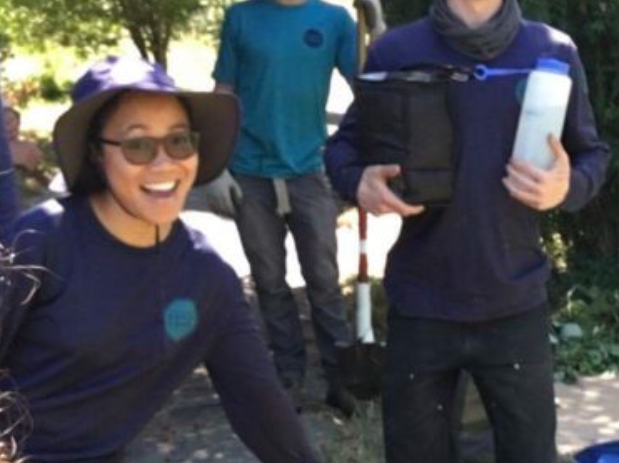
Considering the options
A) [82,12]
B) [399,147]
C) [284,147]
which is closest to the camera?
[399,147]

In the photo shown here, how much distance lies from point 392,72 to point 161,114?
1135 millimetres

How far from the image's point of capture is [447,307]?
4.10 metres

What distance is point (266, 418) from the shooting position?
3.35 metres

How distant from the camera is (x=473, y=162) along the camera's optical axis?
13.4 feet

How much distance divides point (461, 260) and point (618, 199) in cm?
363

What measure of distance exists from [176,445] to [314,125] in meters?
1.50

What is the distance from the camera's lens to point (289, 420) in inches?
132

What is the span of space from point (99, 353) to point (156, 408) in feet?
0.91

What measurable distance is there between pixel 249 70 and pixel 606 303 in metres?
2.31

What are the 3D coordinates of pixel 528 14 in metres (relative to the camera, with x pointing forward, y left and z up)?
(6.61, -1.02, 1.02)

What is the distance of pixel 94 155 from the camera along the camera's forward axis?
329 cm

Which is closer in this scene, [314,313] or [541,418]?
[541,418]

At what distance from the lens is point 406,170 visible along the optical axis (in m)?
4.08

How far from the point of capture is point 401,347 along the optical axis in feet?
13.8

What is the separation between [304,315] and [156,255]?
4.54m

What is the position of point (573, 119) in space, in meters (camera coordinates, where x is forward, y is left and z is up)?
(4.26, -0.80, 0.34)

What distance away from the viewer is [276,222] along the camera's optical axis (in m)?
6.27

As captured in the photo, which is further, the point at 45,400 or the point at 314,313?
the point at 314,313

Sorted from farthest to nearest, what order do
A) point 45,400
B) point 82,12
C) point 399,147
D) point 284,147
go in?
1. point 82,12
2. point 284,147
3. point 399,147
4. point 45,400

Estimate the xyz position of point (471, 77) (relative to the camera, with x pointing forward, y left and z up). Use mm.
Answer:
(4113, -471, 449)

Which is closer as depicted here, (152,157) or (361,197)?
(152,157)

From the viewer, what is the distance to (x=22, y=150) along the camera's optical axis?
18.6ft
